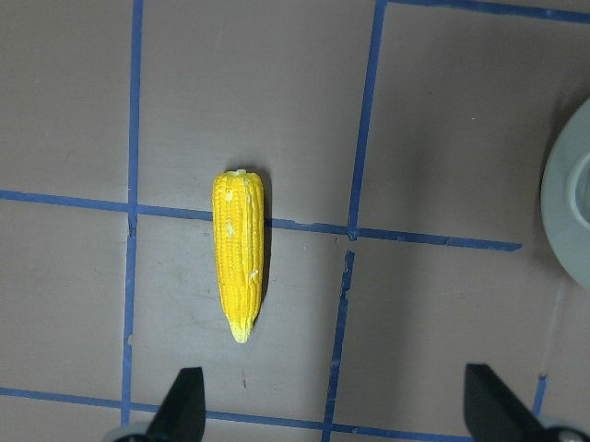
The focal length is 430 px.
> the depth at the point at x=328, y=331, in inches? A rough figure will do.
About 19 inches.
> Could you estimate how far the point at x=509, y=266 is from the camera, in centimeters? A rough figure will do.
About 46 centimeters.
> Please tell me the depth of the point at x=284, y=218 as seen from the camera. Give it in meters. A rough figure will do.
About 0.46 meters.
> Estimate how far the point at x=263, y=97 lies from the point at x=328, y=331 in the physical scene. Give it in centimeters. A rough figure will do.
About 27 centimeters.
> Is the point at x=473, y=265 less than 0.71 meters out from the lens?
Yep.
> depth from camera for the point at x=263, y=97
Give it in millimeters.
About 437 millimeters.
